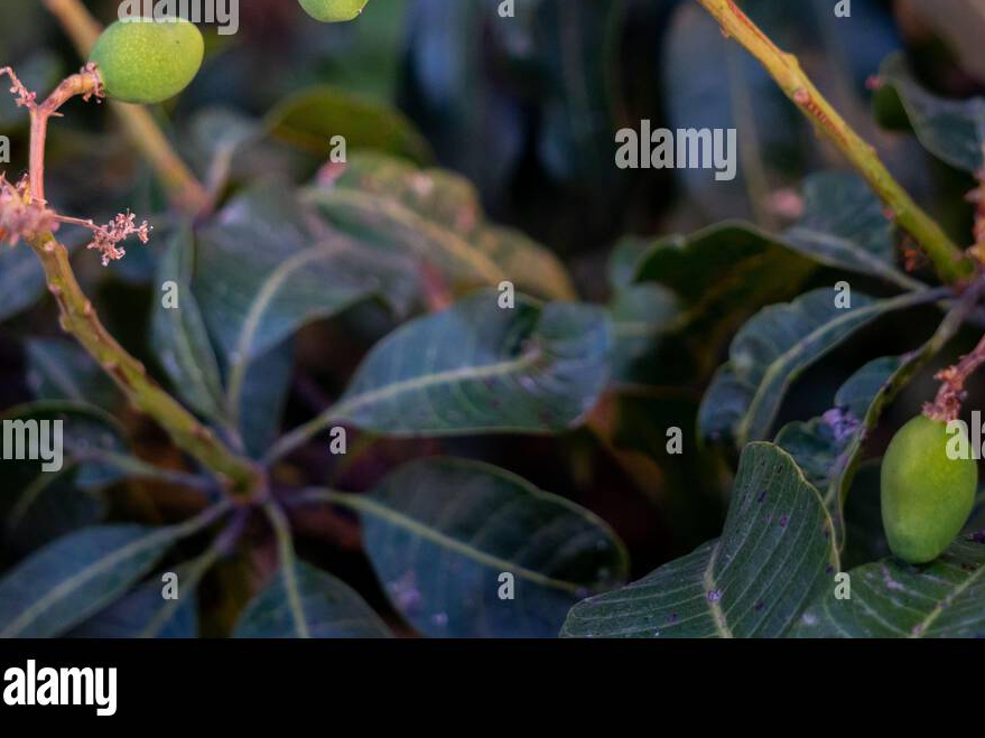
Which is further into the scene, the spot at pixel (x=761, y=374) or the green unripe mango located at (x=925, y=489)?
=> spot at pixel (x=761, y=374)
How far back from the spot at pixel (x=540, y=337) is the spot at pixel (x=132, y=307) along the optical axis? Report lengths in cm.
=> 13.8
Could you tell me how far apart the spot at pixel (x=211, y=545) and the green unripe mango located at (x=925, y=489) really are? Report lengths in cm.
=> 34.3
Give me the depth of the spot at pixel (x=211, y=545). Report lengths in cm.
=> 83.2
Could you work out the distance between the spot at pixel (x=761, y=374) and the spot at pixel (x=540, y=337)? Report lengths in cm.
=> 9.7
